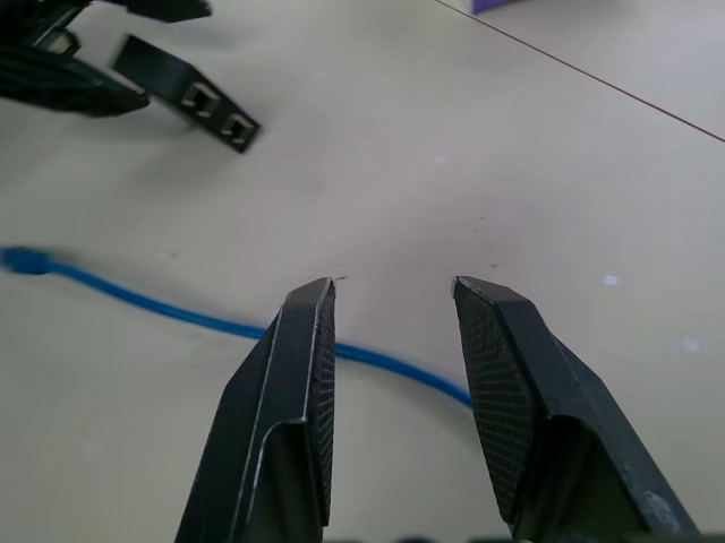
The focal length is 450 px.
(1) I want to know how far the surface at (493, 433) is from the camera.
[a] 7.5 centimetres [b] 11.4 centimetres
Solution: [a]
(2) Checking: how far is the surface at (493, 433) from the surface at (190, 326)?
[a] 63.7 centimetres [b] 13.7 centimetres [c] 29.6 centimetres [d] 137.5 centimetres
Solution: [b]
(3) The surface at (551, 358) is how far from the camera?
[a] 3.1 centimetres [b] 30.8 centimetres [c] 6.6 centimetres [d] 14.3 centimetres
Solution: [c]
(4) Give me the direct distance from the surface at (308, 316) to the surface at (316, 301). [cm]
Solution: 0.5 centimetres
